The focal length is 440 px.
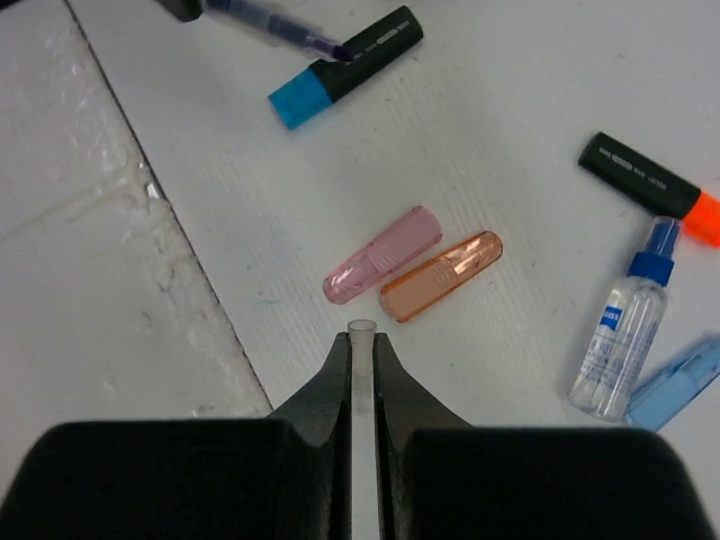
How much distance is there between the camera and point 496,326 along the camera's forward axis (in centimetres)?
29.3

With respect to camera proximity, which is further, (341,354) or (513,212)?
(513,212)

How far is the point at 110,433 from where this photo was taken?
0.034m

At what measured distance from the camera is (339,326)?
0.295 m

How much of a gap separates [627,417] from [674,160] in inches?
6.72

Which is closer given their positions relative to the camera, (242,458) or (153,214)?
(242,458)

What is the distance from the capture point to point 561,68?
28.3cm

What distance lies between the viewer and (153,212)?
0.288m

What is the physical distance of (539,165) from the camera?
0.287 m

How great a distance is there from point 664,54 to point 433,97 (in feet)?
0.495

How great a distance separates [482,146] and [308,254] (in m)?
0.133

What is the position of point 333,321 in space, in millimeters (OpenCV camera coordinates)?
(-24, 29, 295)

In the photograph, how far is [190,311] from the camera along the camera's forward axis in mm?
292

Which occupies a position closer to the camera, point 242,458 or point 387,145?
point 242,458

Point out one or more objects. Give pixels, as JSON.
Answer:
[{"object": "clear thin tube", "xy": [360, 377]}]

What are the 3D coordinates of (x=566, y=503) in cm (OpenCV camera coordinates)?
(1.3, 1.5, 3.0)

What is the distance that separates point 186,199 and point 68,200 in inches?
3.03

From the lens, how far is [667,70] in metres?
0.282
